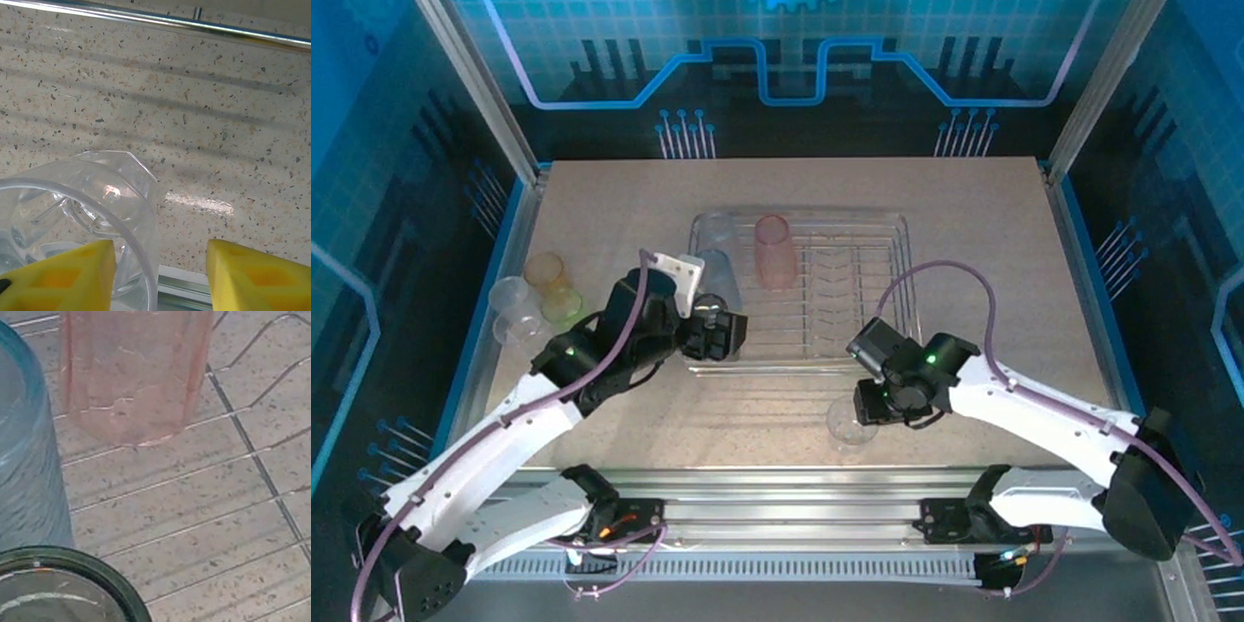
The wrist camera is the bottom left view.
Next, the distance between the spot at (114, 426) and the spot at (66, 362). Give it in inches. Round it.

About 2 in apart.

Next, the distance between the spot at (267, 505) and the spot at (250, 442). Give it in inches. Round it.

About 2 in apart.

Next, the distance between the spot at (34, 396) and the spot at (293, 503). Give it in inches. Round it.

About 9 in apart.

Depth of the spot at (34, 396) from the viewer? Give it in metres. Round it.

0.19 m or so.

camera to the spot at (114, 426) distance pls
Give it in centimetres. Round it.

Approximately 34 cm.

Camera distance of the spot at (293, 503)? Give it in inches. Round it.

14 in from the camera.

